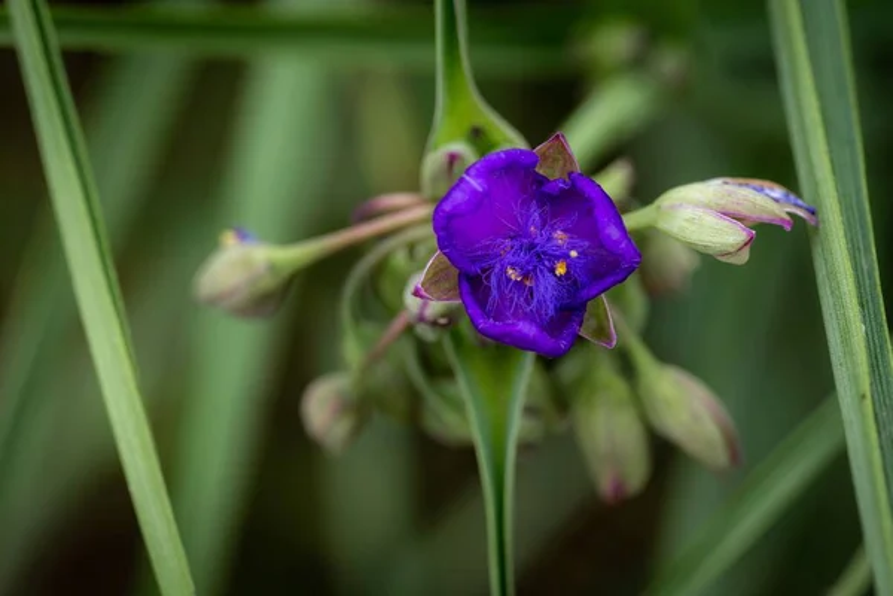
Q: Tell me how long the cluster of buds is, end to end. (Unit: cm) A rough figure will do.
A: Probably 6 cm.
